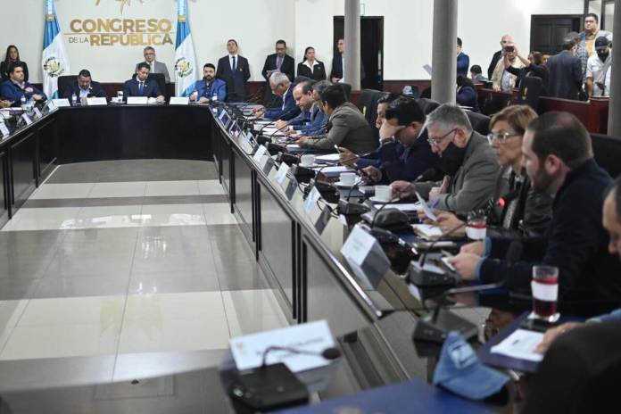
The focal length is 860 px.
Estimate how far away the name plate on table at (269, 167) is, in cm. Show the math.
Opposite edges: (274, 159), (263, 172)
True size ≈ 9.8 cm
Size in pixels = √((274 − 263)² + (172 − 159)²) = 17 px
Distance from the camera = focal length × true size / size in pixels = 860 × 9.8 / 17 = 495.8 cm
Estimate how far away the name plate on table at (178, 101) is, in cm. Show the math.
Opposite edges: (169, 100), (189, 100)
True size ≈ 26.5 cm
Size in pixels = 189 − 169 = 20 px
Distance from the camera = focal length × true size / size in pixels = 860 × 26.5 / 20 = 1139.5 cm
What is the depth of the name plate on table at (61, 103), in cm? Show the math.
Opposite edges: (52, 103), (69, 102)
True size ≈ 21.3 cm
Size in pixels = √((69 − 52)² + (103 − 102)²) = 17 px
Distance from the camera = focal length × true size / size in pixels = 860 × 21.3 / 17 = 1077.5 cm
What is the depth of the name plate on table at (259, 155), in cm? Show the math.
Opposite edges: (266, 147), (256, 163)
True size ≈ 11.6 cm
Size in pixels = √((266 − 256)² + (163 − 147)²) = 19 px
Distance from the camera = focal length × true size / size in pixels = 860 × 11.6 / 19 = 525.1 cm
